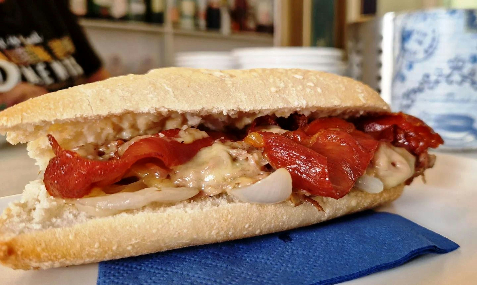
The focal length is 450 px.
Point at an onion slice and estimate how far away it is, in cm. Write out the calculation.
Pixel: (132, 199)
Opposite edges: (76, 207), (198, 190)
Size in the image = sqrt((198 - 76)^2 + (207 - 190)^2) = 123 px
True size ≈ 5.1 cm
Distance from the camera = focal length * true size / size in the image = 450 * 5.1 / 123 = 18.7 cm
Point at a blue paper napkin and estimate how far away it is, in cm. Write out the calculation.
Pixel: (289, 256)
Opposite edges: (100, 276), (458, 245)
Size in the image = sqrt((458 - 100)^2 + (276 - 245)^2) = 359 px
True size ≈ 15.2 cm
Distance from the camera = focal length * true size / size in the image = 450 * 15.2 / 359 = 19.1 cm
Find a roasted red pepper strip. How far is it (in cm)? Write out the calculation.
Pixel: (110, 172)
Opposite edges: (43, 180), (212, 142)
Size in the image = sqrt((212 - 43)^2 + (180 - 142)^2) = 173 px
True size ≈ 7.1 cm
Distance from the camera = focal length * true size / size in the image = 450 * 7.1 / 173 = 18.5 cm
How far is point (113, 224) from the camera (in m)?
0.187
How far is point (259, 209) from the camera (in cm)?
20.5
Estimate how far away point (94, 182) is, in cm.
18.5
